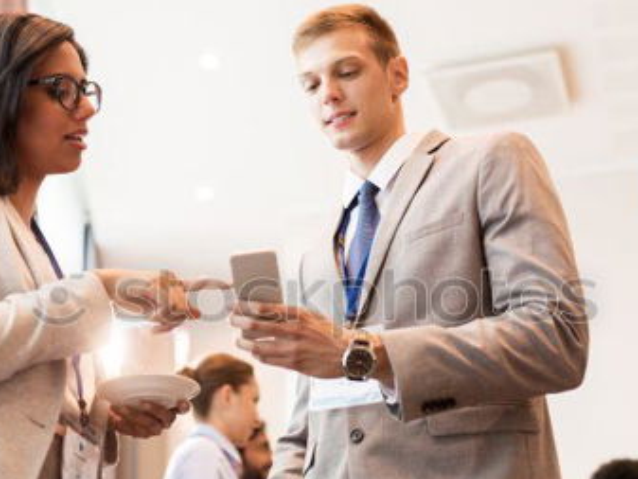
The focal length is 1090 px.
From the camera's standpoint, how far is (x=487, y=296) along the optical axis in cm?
151

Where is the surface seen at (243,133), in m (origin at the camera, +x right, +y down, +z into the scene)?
(-0.40, -0.56, 5.81)

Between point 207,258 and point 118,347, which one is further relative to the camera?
point 207,258

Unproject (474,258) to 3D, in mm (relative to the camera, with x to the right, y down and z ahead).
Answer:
(214, 27, 1508)

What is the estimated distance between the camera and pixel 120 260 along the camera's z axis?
297 inches

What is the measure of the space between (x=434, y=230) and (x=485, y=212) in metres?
0.07

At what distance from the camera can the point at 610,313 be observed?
593cm

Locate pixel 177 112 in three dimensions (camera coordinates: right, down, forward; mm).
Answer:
(-718, -639, 5572)

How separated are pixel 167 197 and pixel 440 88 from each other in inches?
79.4

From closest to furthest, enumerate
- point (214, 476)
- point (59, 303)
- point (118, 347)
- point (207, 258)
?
1. point (59, 303)
2. point (118, 347)
3. point (214, 476)
4. point (207, 258)

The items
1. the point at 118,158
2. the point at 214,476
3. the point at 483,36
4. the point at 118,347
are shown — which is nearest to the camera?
the point at 118,347

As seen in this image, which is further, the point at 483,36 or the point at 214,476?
the point at 483,36

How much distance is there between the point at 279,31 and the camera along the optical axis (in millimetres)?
4901

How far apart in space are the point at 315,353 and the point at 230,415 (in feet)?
7.20

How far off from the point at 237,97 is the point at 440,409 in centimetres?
422

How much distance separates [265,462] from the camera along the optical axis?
381 cm

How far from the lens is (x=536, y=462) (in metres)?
1.42

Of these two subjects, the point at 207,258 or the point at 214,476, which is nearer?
the point at 214,476

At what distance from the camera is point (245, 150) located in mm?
6006

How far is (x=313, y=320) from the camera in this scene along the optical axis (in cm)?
136

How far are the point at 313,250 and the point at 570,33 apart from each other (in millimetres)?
3549

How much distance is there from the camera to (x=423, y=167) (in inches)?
63.3

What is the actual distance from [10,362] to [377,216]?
2.06 ft
